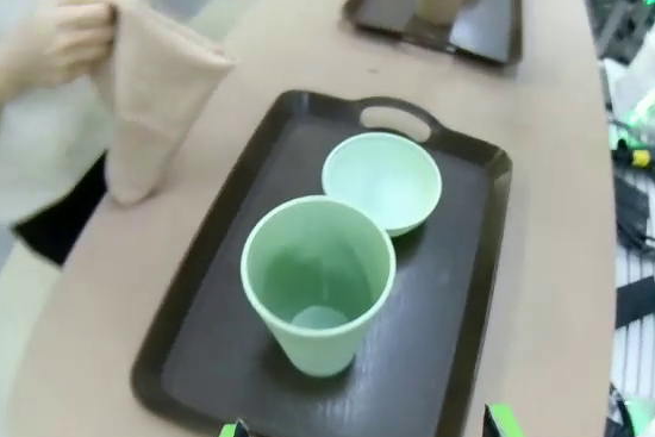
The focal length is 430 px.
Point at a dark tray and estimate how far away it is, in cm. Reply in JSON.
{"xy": [382, 424], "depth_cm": 35.8}
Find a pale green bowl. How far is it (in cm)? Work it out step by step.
Position in the image: (382, 174)
Opposite edges: (337, 147), (433, 209)
Span in pixels = sqrt((433 - 337)^2 + (209 - 147)^2) = 114 px
Real span ≈ 11.3 cm
Distance = focal length * real span / span in pixels = 430 * 11.3 / 114 = 42.6 cm
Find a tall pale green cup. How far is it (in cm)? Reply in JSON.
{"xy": [316, 258], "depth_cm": 31.7}
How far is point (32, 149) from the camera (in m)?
0.405
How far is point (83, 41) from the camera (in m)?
0.298
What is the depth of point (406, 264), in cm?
42.4
